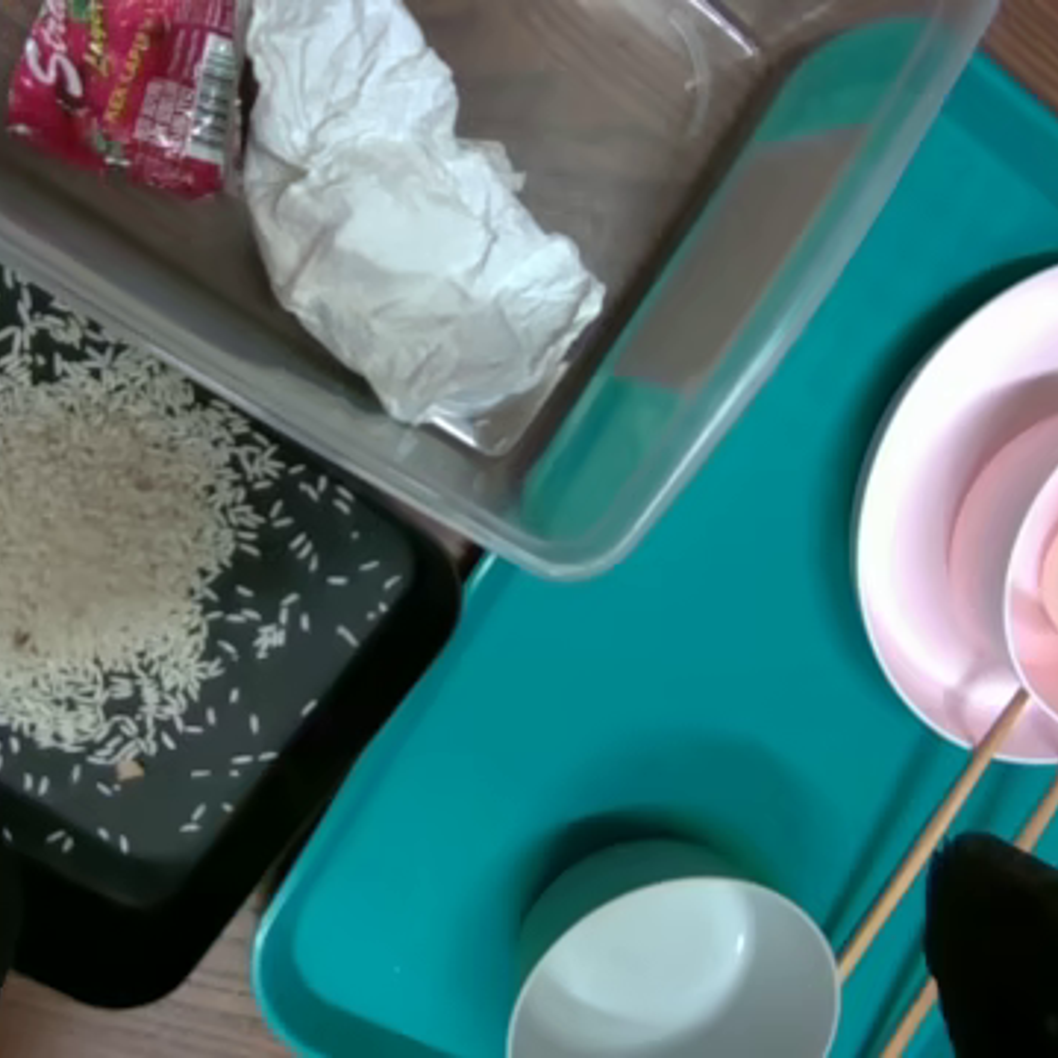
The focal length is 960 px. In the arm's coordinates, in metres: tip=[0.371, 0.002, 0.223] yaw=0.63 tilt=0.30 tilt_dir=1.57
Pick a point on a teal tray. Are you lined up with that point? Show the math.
Teal tray: at (653, 700)
Where the gripper would land: (346, 489)
Error right in the image ~ 0.110 m
Error up in the image ~ -0.079 m
Image right, in the arm's axes = (cos(yaw), sin(yaw)) = (cos(0.63), sin(0.63)) = (0.808, 0.589)
Image up, in the arm's axes = (-sin(yaw), cos(yaw)) = (-0.589, 0.808)
Move = error right * image right + error up * image up = 0.110 * (0.808, 0.589) + (-0.079) * (-0.589, 0.808) = (0.135, 0.001) m
Target = tip + move = (0.371, 0.002) + (0.135, 0.001) = (0.506, 0.003) m
Distance to move = sqrt(0.135**2 + 0.001**2) = 0.135 m
Lined up (within 0.02 m)? 0.135 >= 0.02, so no
